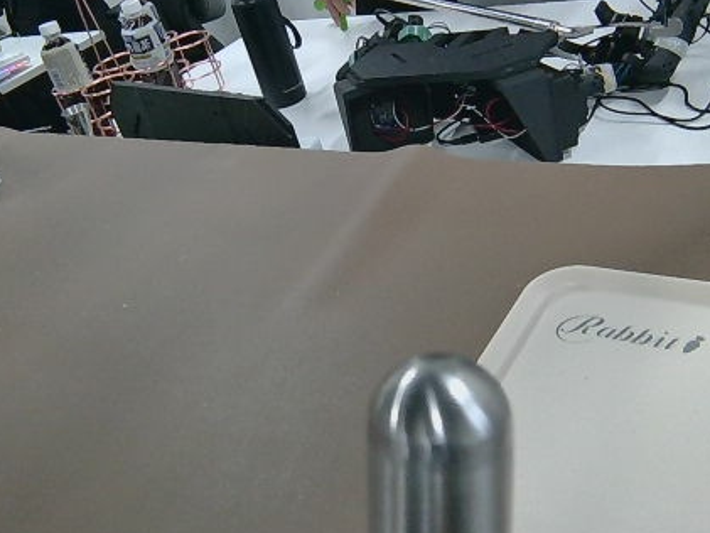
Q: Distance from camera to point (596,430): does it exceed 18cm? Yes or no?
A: yes
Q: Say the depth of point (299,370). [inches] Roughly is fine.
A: 22in
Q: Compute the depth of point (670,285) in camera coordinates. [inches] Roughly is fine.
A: 20in
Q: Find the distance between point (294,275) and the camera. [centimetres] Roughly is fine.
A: 65cm
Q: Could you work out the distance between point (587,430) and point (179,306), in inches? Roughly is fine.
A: 14in
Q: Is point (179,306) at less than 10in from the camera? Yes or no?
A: no
